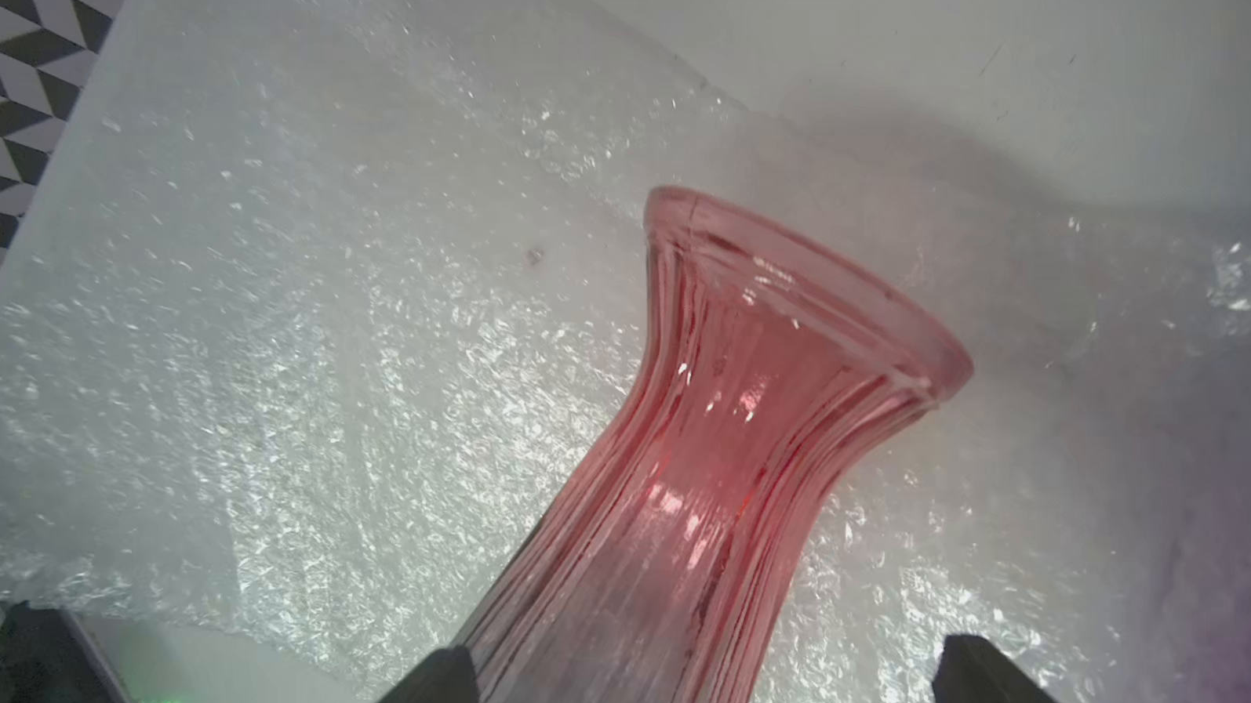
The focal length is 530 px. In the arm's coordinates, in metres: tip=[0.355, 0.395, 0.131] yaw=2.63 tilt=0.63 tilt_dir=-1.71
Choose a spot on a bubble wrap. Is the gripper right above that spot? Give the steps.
Bubble wrap: at (301, 356)
Going straight down, the gripper lands at: (730, 549)
Error right in the picture ≈ -0.208 m
Error up in the picture ≈ 0.074 m
Picture right, in the arm's axes = (cos(yaw), sin(yaw)) = (cos(2.63), sin(2.63)) = (-0.872, 0.490)
Picture up, in the arm's axes = (-sin(yaw), cos(yaw)) = (-0.490, -0.872)
Move = error right × picture right + error up × picture up = -0.208 × (-0.872, 0.490) + 0.074 × (-0.490, -0.872) = (0.145, -0.166) m
Target = tip + move = (0.355, 0.395) + (0.145, -0.166) = (0.500, 0.229) m
Distance to move = √(0.145² + (-0.166)²) = 0.220 m
Lined up (within 0.02 m)? 0.220 ≥ 0.02, so no
